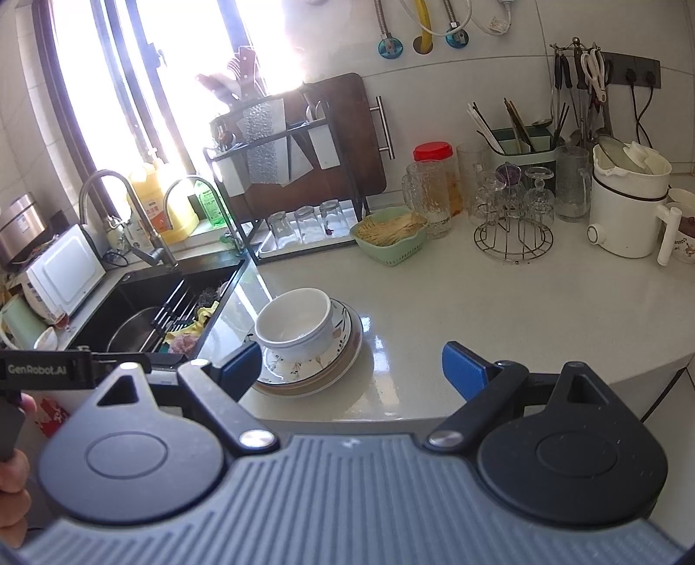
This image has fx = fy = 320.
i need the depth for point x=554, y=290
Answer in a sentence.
Point x=554, y=290 sits about 0.460 metres away.
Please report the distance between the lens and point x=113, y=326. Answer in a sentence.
That's 0.959 metres.
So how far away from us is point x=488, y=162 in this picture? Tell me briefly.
Roughly 0.643 metres from the viewpoint.
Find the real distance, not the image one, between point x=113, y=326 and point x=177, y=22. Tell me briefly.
Best guess: 1.083 metres.
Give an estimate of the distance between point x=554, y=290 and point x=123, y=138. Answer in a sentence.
They're about 1.409 metres apart.
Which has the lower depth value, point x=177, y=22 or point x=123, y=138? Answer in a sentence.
Pretty sure it's point x=177, y=22.
